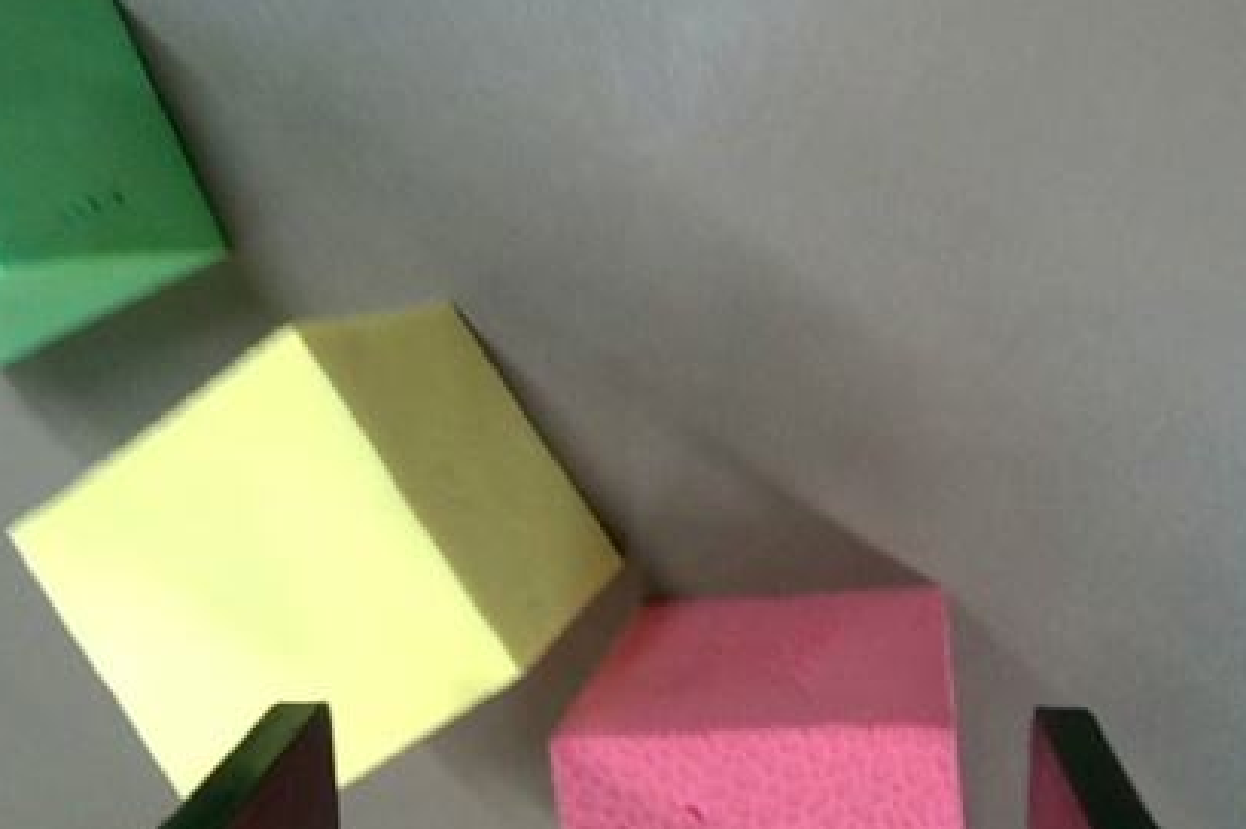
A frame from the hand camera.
Question: Depth to the pale pink block, please. A rough figure will do. Tell me briefly.
Answer: Estimated at 17 centimetres.

Question: Depth to the small matte yellow foam cube, please. A rough figure will do. Tell me briefly.
Answer: Estimated at 17 centimetres.

Question: Could you tell me whether the small matte yellow foam cube would fit into a gap 20 centimetres wide? Answer yes or no.
Answer: yes

